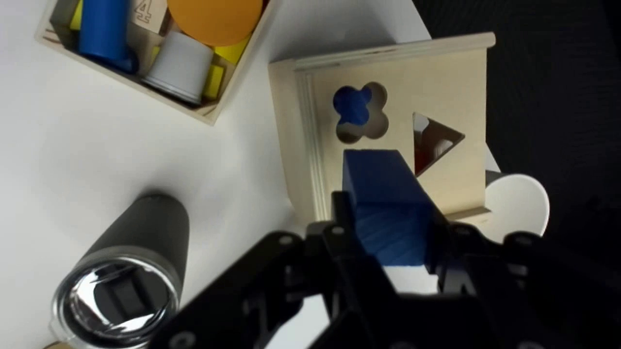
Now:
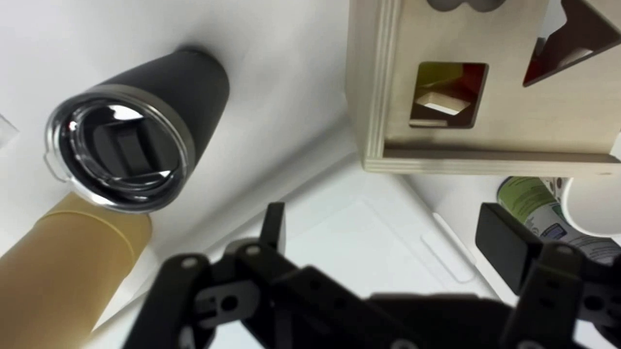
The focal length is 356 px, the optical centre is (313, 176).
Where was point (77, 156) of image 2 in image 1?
[77, 316]
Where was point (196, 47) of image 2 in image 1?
[154, 191]
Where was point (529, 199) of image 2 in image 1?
hidden
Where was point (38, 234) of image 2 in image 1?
out of view
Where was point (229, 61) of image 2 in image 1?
[184, 195]
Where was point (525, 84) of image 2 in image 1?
[417, 175]
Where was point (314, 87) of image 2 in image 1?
[261, 199]
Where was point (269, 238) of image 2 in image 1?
on the gripper
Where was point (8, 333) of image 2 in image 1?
out of view
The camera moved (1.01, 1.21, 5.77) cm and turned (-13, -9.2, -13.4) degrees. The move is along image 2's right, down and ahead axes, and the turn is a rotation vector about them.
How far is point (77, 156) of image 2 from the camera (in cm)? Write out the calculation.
Match in image 1: (77, 316)
Lens distortion: small
Without the rotation = (77, 316) rotated by (13, 9.2, 13.4) degrees = (146, 178)
Disparity in x = 146 - 77 = 69 px
Pixels from centre = 146 - 313 = -167 px
Depth = (focal length * move right - pixels from centre * move ahead) / disparity = (356 * 1.01 - (-167) * 5.77) / 69 = (359.56 - (-963.59)) / 69 = 1323.15 / 69 = 19.2 cm
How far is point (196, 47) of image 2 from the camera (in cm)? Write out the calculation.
Match in image 1: (154, 191)
Lens distortion: small
Without the rotation = (154, 191) rotated by (13, 9.2, 13.4) degrees = (225, 81)
Disparity in y = 81 - 47 = 34 px
Pixels from centre = 81 - 176 = -95 px
Depth = (focal length * move down - pixels from centre * move ahead) / disparity = (356 * 1.21 - (-95) * 5.77) / 34 = (430.76 - (-548.15)) / 34 = 978.91 / 34 = 28.8 cm
